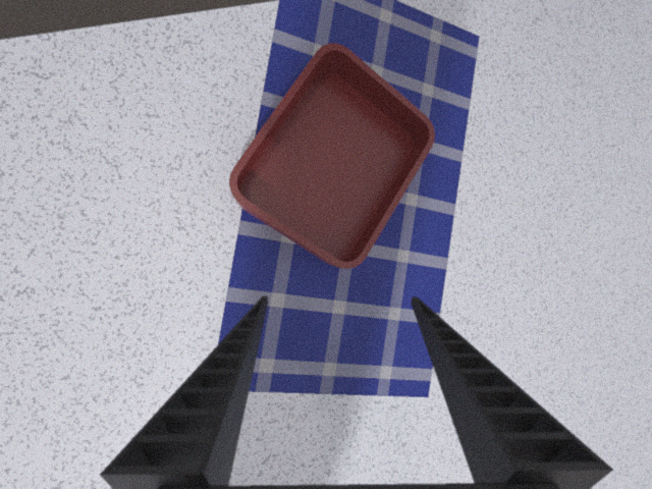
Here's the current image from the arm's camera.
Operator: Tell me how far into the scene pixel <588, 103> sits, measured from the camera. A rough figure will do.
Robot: 13 inches
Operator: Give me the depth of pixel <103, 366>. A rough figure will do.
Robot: 8 inches
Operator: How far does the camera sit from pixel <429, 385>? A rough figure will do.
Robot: 11 inches
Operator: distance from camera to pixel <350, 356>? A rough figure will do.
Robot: 10 inches
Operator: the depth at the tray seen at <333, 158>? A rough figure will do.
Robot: 10 inches
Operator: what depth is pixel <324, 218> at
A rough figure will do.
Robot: 9 inches
